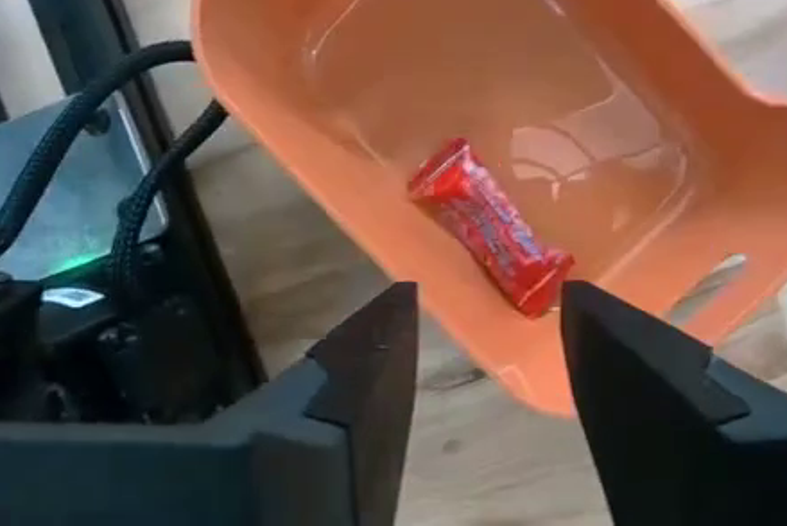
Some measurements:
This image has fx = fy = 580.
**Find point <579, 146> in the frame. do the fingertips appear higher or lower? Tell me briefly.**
In the frame, the fingertips appear lower than point <579, 146>.

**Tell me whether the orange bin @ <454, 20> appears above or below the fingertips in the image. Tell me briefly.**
The orange bin @ <454, 20> appears above the fingertips in the image.

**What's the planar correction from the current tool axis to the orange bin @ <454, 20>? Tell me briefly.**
Go 0.007 m to the left and 0.048 m up.

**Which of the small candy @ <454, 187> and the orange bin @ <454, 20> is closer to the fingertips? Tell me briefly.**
Nearer: the small candy

